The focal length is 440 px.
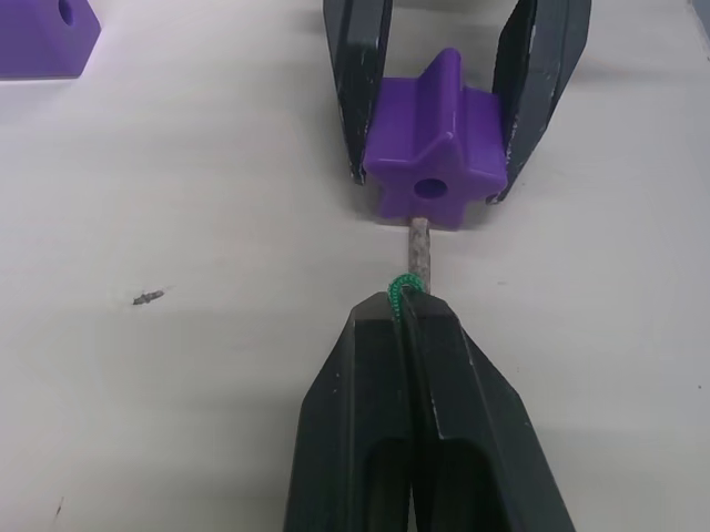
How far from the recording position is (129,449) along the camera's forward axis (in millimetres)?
88

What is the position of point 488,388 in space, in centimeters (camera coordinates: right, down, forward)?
(2.0, 1.8, 6.5)

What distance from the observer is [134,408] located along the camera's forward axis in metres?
0.093

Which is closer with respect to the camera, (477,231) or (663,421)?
(663,421)

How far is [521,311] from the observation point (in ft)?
0.325

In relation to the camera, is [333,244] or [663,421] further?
[333,244]

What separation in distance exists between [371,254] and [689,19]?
0.147 meters

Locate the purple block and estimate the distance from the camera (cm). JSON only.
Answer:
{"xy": [434, 177], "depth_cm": 9.5}

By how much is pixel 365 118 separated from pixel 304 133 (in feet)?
0.126

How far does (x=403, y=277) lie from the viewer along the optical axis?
10.2cm

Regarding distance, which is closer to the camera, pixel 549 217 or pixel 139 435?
pixel 139 435

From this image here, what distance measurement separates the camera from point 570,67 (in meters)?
0.094

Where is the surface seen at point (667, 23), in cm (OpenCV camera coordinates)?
(11.0, -8.5, 15.1)

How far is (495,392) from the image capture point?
6.5 cm

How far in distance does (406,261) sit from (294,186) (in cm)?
3.8

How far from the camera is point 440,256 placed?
107mm

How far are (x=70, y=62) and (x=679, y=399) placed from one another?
19.4 centimetres

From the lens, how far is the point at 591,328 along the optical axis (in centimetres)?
9.6
